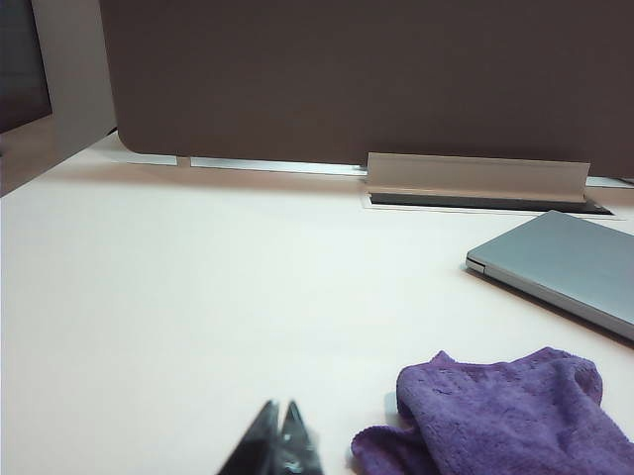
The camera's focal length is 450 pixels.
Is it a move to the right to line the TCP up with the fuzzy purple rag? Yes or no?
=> Yes.
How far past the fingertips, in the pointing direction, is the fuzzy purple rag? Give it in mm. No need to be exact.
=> 132 mm.
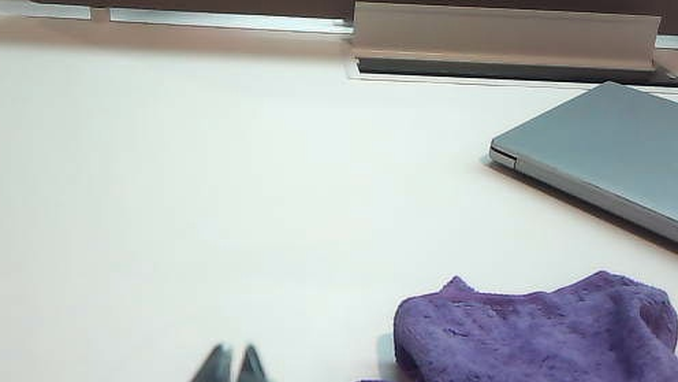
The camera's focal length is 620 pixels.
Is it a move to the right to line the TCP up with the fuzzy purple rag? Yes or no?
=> Yes.
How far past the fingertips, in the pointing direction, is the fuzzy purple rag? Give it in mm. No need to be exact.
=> 134 mm.
